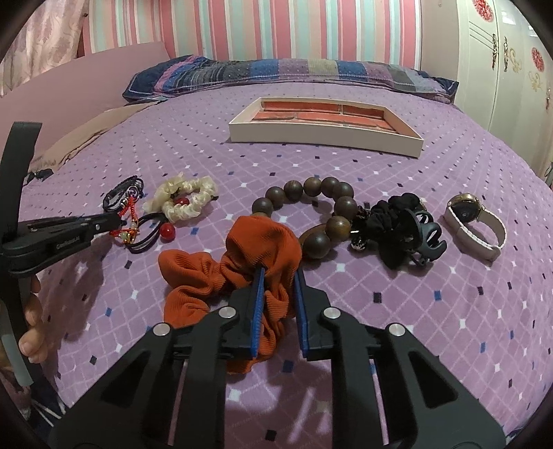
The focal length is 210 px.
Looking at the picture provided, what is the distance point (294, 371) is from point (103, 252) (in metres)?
0.22

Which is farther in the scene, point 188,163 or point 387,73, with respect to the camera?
point 387,73

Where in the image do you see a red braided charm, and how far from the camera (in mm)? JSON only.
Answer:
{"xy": [126, 221], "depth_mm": 209}

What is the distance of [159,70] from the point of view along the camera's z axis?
1123mm

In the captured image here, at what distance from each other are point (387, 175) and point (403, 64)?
6.029 feet

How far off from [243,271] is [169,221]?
0.12 meters

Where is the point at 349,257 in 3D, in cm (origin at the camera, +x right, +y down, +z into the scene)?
(5.9, 2.9, 16.1)

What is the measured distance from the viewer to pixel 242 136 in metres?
0.34

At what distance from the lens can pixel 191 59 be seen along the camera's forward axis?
1.30 meters

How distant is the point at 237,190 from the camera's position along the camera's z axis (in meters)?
0.24

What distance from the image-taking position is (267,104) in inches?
19.83

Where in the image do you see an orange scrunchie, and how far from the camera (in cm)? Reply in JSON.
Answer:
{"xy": [221, 273], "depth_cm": 12.3}

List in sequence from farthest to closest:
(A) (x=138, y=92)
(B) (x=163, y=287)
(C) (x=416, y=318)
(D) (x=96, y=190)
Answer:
(A) (x=138, y=92), (D) (x=96, y=190), (B) (x=163, y=287), (C) (x=416, y=318)

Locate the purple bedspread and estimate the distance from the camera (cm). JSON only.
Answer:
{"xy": [415, 311], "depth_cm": 11.9}

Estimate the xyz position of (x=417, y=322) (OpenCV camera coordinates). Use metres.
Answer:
(0.100, 0.072, 0.113)

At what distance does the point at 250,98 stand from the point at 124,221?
0.63m

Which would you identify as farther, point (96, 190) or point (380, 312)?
point (96, 190)

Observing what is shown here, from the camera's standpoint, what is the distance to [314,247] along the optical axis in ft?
0.48

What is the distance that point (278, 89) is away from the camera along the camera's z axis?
0.81m

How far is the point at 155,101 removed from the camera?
0.99 m
